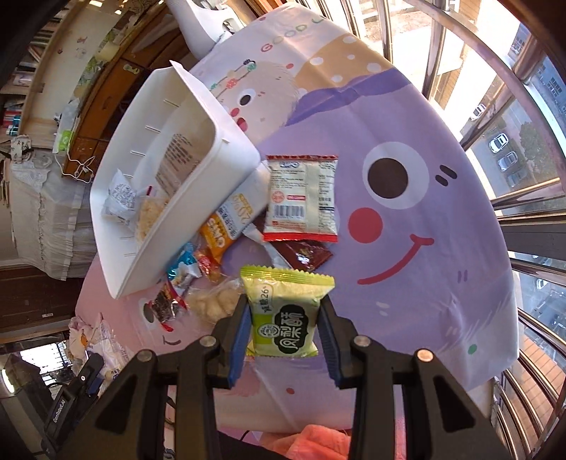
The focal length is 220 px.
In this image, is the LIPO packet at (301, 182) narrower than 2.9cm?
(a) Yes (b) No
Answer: (b) No
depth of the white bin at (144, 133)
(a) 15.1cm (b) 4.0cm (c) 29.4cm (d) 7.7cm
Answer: (c) 29.4cm
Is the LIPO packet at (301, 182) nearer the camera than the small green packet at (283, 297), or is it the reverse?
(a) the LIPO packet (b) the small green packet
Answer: (b) the small green packet
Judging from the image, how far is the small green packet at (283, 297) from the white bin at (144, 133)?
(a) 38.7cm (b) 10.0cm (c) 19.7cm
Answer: (a) 38.7cm
